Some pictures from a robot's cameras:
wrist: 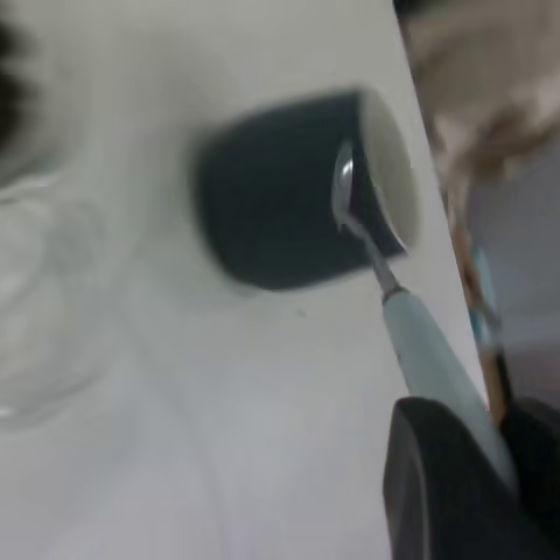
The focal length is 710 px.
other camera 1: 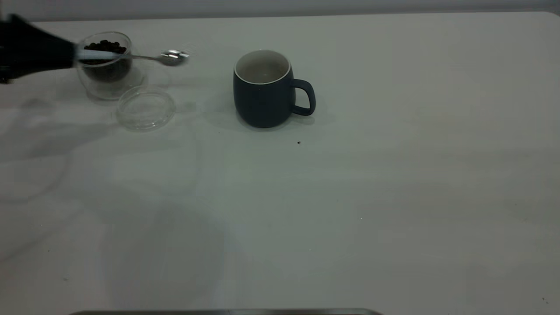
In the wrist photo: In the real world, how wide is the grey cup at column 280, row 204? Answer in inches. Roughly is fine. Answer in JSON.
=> {"result_in": 4}
